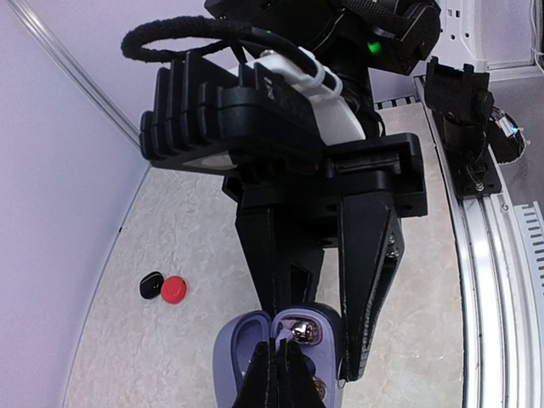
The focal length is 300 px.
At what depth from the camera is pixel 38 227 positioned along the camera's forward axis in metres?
0.520

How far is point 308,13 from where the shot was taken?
0.445ft

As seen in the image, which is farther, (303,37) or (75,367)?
(75,367)

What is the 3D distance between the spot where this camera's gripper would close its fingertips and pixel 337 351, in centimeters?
2.7

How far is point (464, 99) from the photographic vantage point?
0.947 ft

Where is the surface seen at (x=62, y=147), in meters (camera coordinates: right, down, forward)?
(-0.506, -0.137, 0.591)

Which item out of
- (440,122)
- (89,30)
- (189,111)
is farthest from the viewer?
(89,30)

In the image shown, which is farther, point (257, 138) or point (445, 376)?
point (445, 376)

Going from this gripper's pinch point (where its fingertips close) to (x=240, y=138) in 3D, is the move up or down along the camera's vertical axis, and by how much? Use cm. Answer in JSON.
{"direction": "up", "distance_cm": 6.5}

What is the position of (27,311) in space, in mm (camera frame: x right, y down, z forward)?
(-520, 227, 458)

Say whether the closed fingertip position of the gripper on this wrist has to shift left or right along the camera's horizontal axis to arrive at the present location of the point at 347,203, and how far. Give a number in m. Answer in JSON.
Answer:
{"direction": "right", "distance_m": 0.028}

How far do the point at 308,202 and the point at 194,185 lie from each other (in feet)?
1.798

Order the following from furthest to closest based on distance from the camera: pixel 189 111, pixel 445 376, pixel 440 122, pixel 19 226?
pixel 19 226, pixel 440 122, pixel 445 376, pixel 189 111

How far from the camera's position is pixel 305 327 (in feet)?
0.351

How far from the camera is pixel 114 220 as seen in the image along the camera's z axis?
71.4cm

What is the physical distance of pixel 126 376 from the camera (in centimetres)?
42.3

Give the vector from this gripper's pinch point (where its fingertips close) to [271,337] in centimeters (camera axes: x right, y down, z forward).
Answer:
(-0.2, 0.0, 1.2)

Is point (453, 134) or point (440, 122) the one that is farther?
point (440, 122)

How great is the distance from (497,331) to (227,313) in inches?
14.13

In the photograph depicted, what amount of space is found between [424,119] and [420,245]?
241 millimetres

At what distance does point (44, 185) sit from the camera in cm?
54.3

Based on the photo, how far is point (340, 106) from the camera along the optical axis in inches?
4.33

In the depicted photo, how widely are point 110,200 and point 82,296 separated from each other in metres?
0.260

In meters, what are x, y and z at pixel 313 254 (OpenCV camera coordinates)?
(0.022, 0.028, 0.164)

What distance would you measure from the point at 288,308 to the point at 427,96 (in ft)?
1.105

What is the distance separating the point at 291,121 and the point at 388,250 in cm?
8.5

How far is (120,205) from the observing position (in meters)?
0.740
